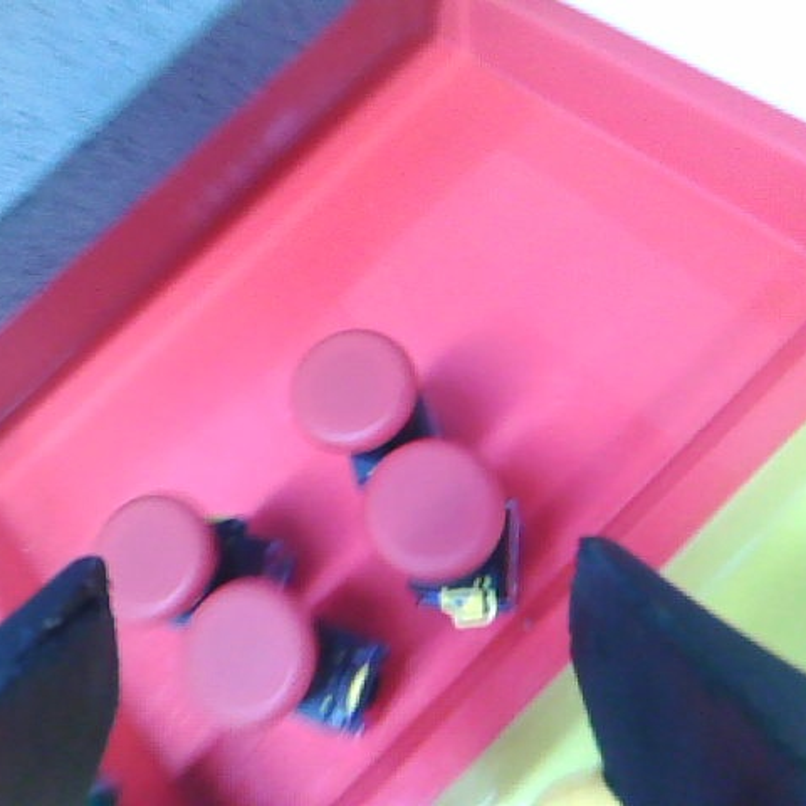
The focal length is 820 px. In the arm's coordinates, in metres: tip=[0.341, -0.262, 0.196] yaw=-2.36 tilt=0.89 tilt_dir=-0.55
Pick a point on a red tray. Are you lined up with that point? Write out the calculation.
Red tray: pixel (615, 256)
Going straight down, the gripper lands at: (493, 724)
Error right in the picture: about 0.060 m
Error up in the picture: about 0.163 m
Picture right, in the arm's axes = (cos(yaw), sin(yaw)) = (cos(-2.36), sin(-2.36)) = (-0.710, -0.704)
Picture up, in the arm's axes = (-sin(yaw), cos(yaw)) = (0.704, -0.710)
Move = error right * picture right + error up * picture up = 0.060 * (-0.710, -0.704) + 0.163 * (0.704, -0.710) = (0.072, -0.158) m
Goal = tip + move = (0.341, -0.262) + (0.072, -0.158) = (0.413, -0.420) m
Length of the move = sqrt(0.072^2 + (-0.158)^2) = 0.174 m
Lined up (within 0.02 m)? 0.174 >= 0.02, so no
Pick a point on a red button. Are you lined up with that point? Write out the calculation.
Red button: pixel (432, 499)
Going straight down, the gripper lands at: (493, 724)
Error right in the picture: about -0.003 m
Error up in the picture: about 0.049 m
Picture right, in the arm's axes = (cos(yaw), sin(yaw)) = (cos(-2.36), sin(-2.36)) = (-0.710, -0.704)
Picture up, in the arm's axes = (-sin(yaw), cos(yaw)) = (0.704, -0.710)
Move = error right * picture right + error up * picture up = -0.003 * (-0.710, -0.704) + 0.049 * (0.704, -0.710) = (0.037, -0.033) m
Goal = tip + move = (0.341, -0.262) + (0.037, -0.033) = (0.378, -0.295) m
Length of the move = sqrt(0.037^2 + (-0.033)^2) = 0.050 m
Lined up (within 0.02 m)? 0.050 >= 0.02, so no
